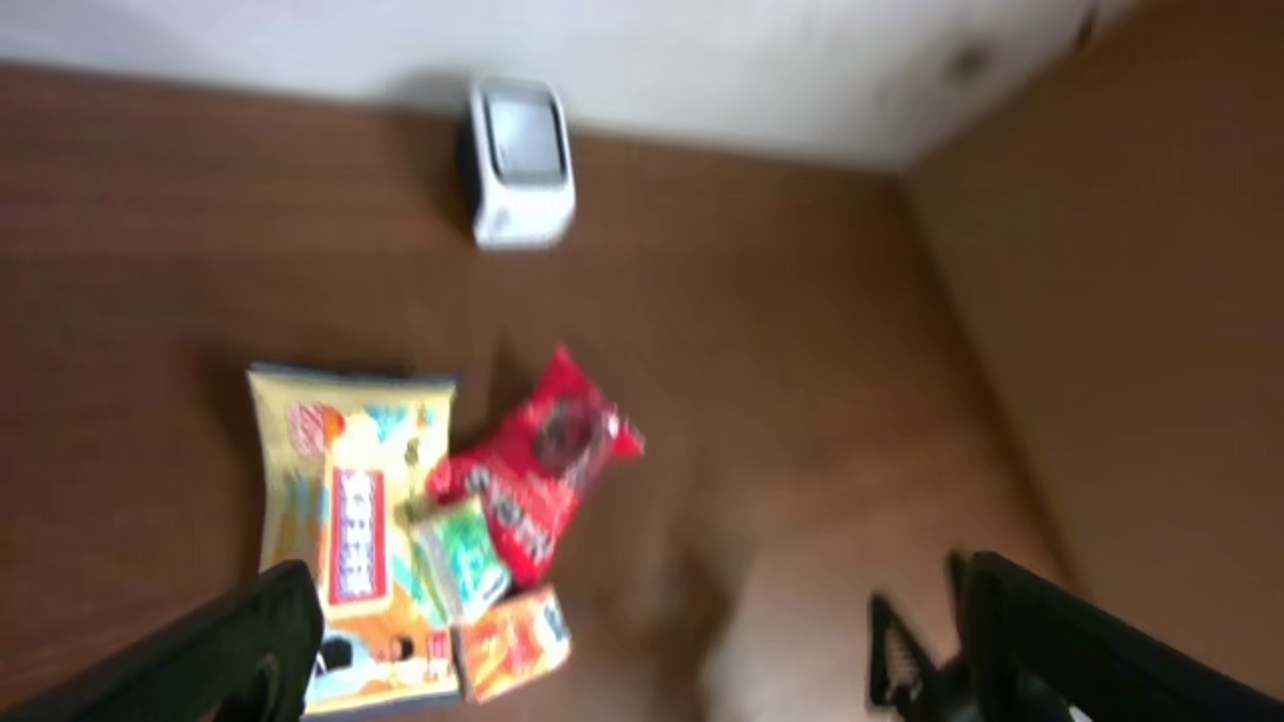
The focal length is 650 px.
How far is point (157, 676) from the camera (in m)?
0.07
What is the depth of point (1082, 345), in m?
0.86
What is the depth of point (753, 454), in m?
0.67
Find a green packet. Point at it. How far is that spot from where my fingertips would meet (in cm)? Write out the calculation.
Where the fingertips would meet: at (637, 592), depth: about 9.5 cm
Green packet: at (470, 574), depth: about 43.4 cm
Forward = object depth - fingertip depth = 43.4 - 9.5 = 33.9 cm
Right of the fingertips: about -11.5 cm
Down from the fingertips: about 10.8 cm
Distance = sqrt(forward^2 + right^2 + down^2) = sqrt(33.9^2 + (-11.5)^2 + 10.8^2) = 37.4 cm
